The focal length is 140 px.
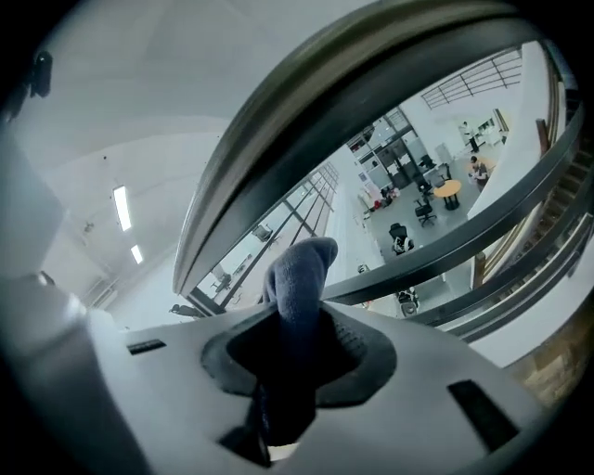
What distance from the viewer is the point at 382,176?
22.619 ft

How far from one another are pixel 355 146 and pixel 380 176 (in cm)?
221.0

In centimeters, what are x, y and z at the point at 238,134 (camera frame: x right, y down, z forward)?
(-5.3, -9.0, 10.6)

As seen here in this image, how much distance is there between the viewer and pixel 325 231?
7.209 feet

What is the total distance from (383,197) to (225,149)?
879.3 centimetres

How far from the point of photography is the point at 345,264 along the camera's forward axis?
1.403 metres

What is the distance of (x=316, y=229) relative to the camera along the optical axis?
1.996 meters

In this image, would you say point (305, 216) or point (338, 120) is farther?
point (305, 216)

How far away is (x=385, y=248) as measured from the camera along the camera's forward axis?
498.1 centimetres

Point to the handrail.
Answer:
[306, 120]

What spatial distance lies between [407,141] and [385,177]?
2.400m

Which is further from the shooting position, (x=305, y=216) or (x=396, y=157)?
(x=396, y=157)

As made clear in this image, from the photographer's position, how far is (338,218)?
2554 millimetres

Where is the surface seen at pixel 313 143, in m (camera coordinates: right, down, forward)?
(0.014, -0.082, 0.114)

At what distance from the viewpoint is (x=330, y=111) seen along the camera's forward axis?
3.70 inches

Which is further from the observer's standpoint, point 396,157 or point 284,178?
point 396,157

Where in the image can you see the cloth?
(299,274)

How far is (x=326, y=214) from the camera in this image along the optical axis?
2.613 metres

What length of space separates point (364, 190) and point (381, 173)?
144.4 centimetres
